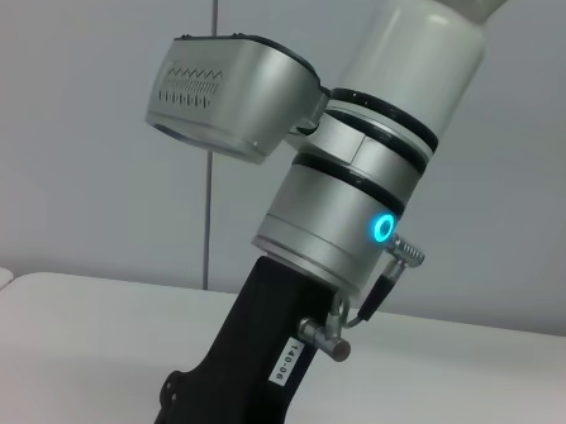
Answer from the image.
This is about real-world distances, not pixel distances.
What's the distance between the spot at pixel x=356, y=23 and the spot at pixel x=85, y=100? 27 centimeters
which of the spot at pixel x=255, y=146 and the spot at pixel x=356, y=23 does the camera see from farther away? The spot at pixel x=356, y=23
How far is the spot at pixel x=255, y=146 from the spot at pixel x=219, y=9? 41 centimeters
